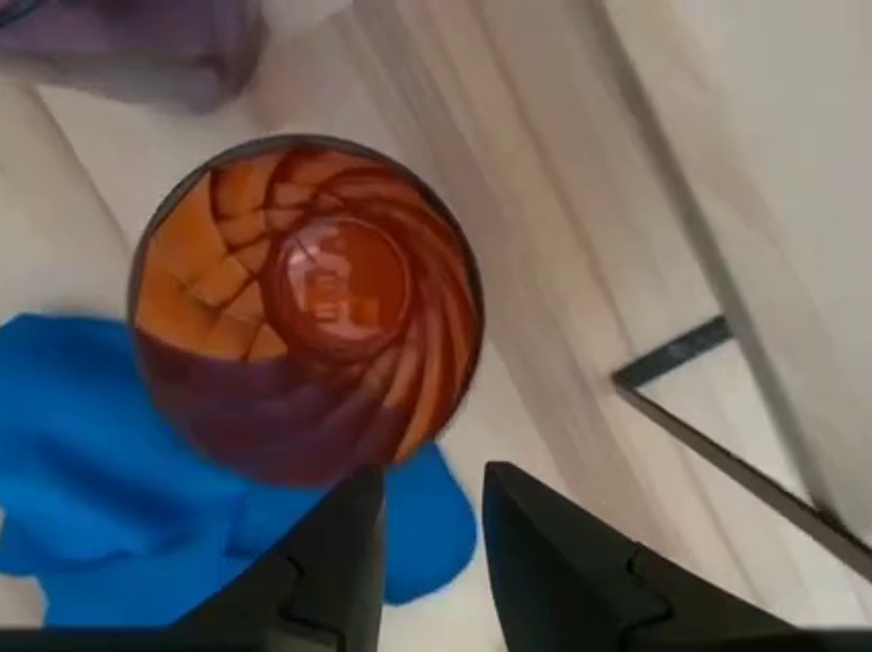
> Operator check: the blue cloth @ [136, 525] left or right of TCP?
left
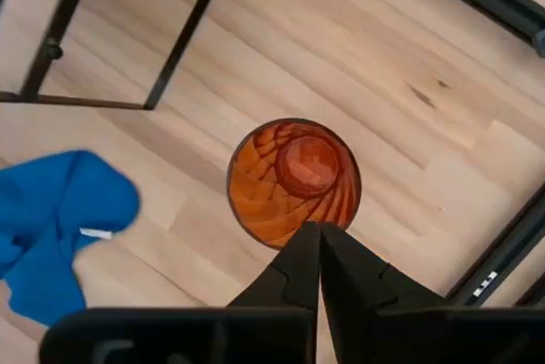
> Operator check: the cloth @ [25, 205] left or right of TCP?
left
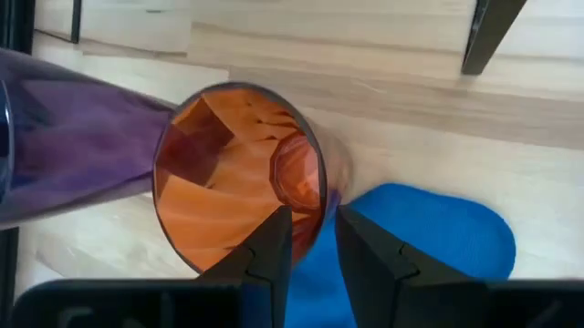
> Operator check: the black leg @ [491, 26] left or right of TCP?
right
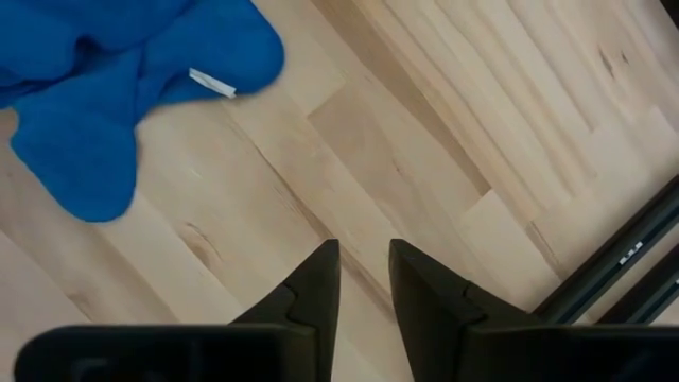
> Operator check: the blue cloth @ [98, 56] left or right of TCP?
left
